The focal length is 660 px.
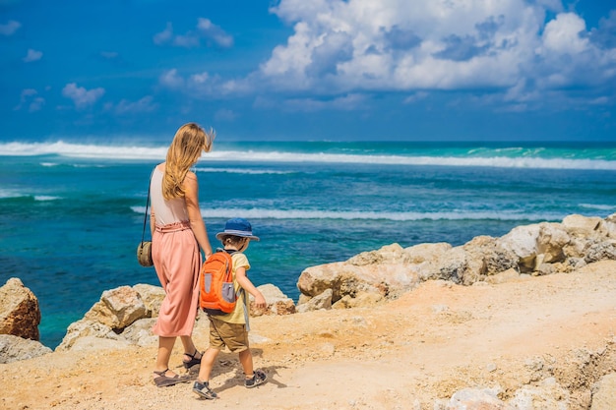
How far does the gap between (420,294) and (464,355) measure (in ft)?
7.08

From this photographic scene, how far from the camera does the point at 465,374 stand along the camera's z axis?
5391mm

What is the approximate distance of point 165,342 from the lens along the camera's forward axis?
17.5 feet

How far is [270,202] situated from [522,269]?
15.4 metres

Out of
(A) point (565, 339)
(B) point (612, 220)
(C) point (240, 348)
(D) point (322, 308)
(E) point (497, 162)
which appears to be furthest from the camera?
(E) point (497, 162)

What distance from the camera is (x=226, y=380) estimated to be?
17.6 ft

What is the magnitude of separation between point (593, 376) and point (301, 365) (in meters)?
2.57

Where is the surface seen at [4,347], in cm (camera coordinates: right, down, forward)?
(-308, 145, 674)

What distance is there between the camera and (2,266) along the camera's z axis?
13.3m

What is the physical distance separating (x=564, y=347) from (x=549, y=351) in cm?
18

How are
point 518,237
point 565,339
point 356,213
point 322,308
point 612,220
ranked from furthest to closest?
1. point 356,213
2. point 612,220
3. point 518,237
4. point 322,308
5. point 565,339

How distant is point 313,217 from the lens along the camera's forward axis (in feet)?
68.9

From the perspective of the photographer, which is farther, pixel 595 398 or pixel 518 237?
pixel 518 237

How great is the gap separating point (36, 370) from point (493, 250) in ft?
23.3

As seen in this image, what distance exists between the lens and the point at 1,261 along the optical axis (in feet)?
45.7

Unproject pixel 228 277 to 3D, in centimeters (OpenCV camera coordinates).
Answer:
(-58, 53, 486)

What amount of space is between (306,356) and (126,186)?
2890cm

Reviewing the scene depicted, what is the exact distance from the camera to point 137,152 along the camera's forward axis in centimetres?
7550

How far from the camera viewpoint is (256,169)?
47688 mm

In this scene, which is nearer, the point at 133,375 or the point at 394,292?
the point at 133,375

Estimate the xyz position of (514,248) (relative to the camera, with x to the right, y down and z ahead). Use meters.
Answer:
(3.33, 0.70, 10.74)

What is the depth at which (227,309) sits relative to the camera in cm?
487

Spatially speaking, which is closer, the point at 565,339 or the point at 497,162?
the point at 565,339
